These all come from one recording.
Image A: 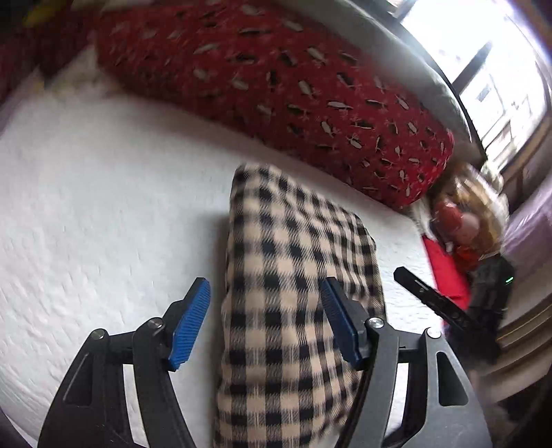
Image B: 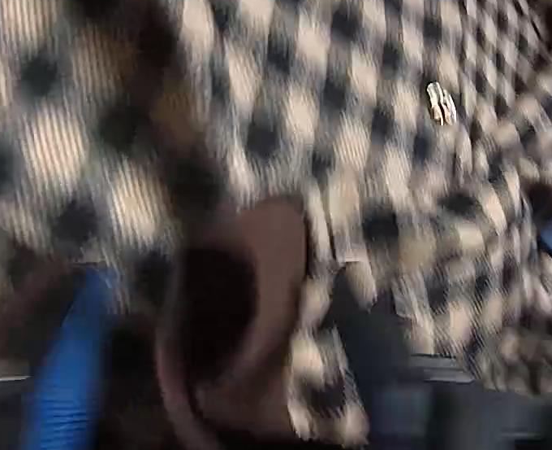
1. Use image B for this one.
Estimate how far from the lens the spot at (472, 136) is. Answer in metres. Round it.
The depth is 0.23 m.
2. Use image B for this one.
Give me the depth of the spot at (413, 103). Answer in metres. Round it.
It's roughly 0.20 m from the lens.
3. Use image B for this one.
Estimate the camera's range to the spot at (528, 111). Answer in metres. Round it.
Around 0.27 m.
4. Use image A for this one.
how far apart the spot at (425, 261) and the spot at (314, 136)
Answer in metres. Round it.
It comes to 0.49 m.
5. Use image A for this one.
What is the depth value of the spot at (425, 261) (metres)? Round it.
I'd estimate 0.52 m.
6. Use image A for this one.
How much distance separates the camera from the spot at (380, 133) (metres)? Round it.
It's 0.44 m away.
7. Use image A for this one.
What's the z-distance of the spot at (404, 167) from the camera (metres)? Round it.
Depth: 0.50 m.
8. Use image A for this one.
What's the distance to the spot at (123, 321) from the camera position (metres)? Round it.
Roughly 0.13 m.
